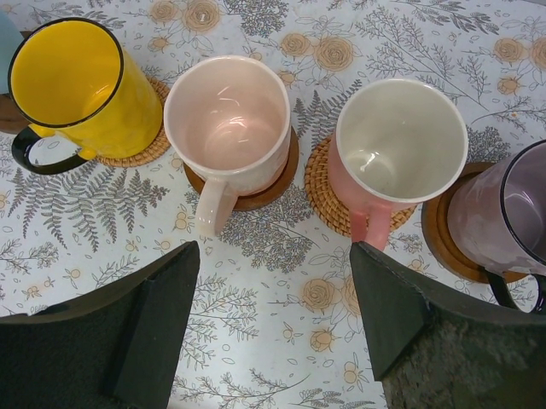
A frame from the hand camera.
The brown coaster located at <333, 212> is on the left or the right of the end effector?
right
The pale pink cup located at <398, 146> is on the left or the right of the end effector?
right
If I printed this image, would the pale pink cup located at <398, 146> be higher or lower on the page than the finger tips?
higher
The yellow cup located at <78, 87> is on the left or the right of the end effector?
left
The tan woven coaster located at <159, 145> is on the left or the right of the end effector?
left
